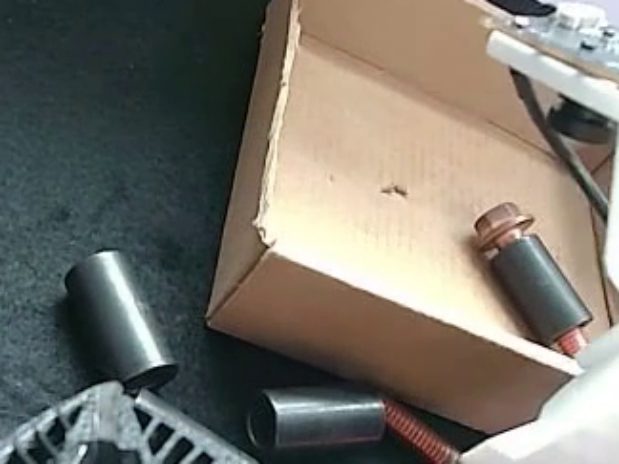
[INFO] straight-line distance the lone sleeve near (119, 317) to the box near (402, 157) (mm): 146
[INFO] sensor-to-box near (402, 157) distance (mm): 311
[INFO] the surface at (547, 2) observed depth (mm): 460
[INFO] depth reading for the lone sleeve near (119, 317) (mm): 194
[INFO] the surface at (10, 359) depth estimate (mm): 189
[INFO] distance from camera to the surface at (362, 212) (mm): 282
